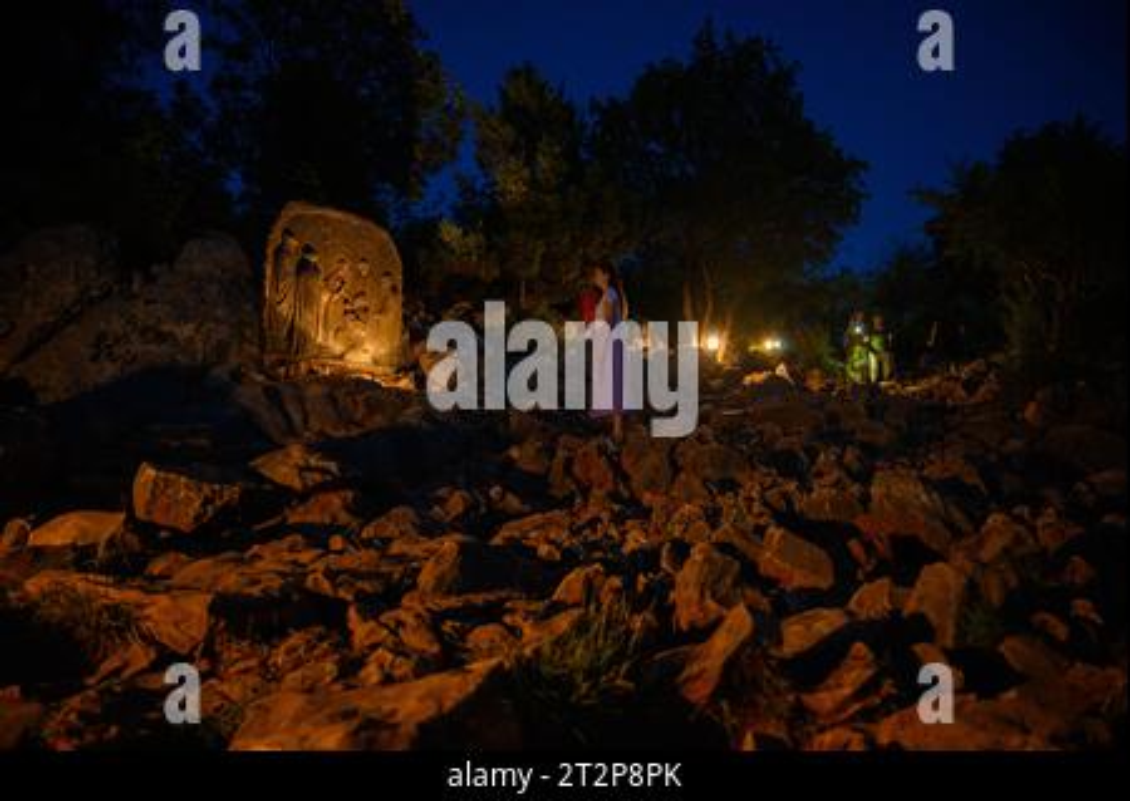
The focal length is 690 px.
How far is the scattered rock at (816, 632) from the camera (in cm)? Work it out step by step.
Edge pixels: (778, 649), (848, 617)
Actual size ≈ 34.4 cm
Apparent size = √((848 − 778)² + (649 − 617)²) = 77 px
Depth = focal length × actual size / apparent size = 690 × 34.4 / 77 = 308.3 cm
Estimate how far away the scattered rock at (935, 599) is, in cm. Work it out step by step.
Edge pixels: (951, 564), (935, 642)
Actual size ≈ 35.5 cm
Apparent size = √((951 − 935)² + (642 − 564)²) = 80 px
Depth = focal length × actual size / apparent size = 690 × 35.5 / 80 = 306.2 cm
